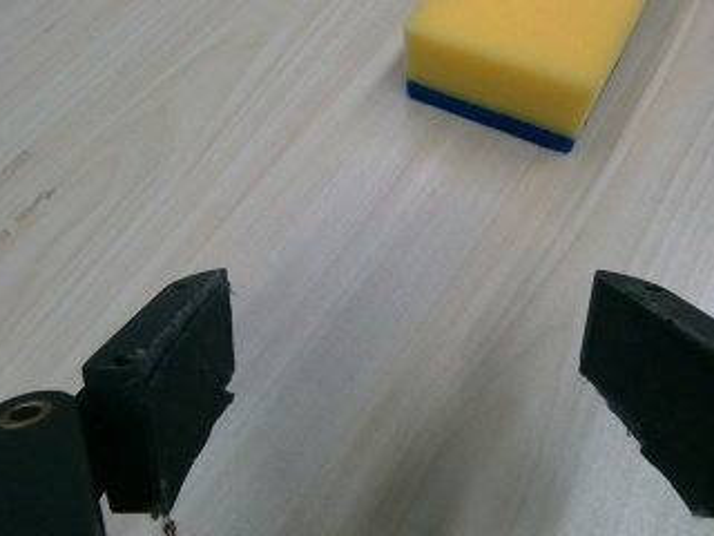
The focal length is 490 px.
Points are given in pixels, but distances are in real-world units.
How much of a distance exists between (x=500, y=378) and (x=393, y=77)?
5.10 inches

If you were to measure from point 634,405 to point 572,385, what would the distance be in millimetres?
65

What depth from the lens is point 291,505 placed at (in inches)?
5.63

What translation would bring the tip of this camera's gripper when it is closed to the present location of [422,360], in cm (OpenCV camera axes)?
(0.9, 2.2, 4.1)

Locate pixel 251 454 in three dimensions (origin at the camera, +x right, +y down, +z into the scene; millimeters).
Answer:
(-33, 58, 150)

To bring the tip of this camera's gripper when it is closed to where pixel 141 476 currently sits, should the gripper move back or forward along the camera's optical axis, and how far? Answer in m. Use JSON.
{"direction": "back", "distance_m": 0.045}

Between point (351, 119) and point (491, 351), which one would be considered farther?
point (351, 119)

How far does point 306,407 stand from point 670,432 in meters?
0.104

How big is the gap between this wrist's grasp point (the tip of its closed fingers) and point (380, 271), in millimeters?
56

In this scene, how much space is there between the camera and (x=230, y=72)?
21.6 cm

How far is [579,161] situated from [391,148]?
6.9cm

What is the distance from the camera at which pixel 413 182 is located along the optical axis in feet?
0.593

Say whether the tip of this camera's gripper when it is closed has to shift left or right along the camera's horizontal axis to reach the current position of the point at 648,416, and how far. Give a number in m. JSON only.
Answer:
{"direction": "right", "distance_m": 0.037}

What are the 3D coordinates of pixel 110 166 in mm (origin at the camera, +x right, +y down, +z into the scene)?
(-103, -43, 204)

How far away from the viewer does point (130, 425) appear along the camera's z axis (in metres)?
0.066

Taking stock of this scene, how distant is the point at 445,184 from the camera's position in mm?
179

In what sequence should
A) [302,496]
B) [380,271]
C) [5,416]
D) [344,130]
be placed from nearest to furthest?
[5,416] < [302,496] < [380,271] < [344,130]

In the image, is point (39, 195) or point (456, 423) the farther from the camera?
point (39, 195)

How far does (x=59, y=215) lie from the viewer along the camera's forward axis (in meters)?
0.198

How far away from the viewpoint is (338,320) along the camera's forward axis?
0.164m

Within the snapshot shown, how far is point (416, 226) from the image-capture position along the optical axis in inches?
6.83

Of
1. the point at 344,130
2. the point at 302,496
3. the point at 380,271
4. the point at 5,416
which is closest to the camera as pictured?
the point at 5,416

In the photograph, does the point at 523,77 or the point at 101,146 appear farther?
the point at 101,146

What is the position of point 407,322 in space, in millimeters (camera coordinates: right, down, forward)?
(17, 18, 160)

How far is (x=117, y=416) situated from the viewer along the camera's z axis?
6.6 cm

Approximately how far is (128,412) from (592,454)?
0.126 meters

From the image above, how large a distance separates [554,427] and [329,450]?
0.068 metres
